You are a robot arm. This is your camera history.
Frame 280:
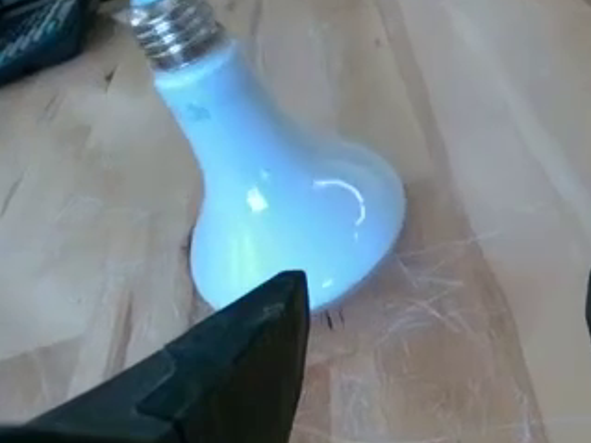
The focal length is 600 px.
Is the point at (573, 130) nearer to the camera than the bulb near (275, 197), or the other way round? The bulb near (275, 197).
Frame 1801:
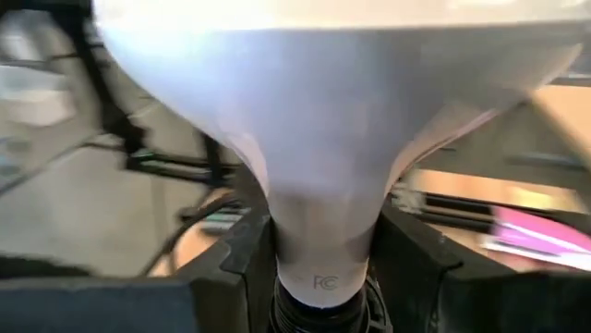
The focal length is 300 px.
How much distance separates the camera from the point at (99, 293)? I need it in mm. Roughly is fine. About 33 millimetres.
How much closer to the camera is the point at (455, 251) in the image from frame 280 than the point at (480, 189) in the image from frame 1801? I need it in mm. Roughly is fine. 382 millimetres.
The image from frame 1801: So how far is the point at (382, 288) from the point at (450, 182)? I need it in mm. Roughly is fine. About 635 millimetres.
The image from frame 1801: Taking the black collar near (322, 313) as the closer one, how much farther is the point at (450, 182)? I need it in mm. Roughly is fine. About 527 millimetres.
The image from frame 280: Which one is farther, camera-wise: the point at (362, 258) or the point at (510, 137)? The point at (510, 137).
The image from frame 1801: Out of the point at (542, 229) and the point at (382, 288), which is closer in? The point at (382, 288).
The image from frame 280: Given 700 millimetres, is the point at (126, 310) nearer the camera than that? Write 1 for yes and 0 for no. 1
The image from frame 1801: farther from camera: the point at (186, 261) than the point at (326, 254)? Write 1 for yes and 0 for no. 1
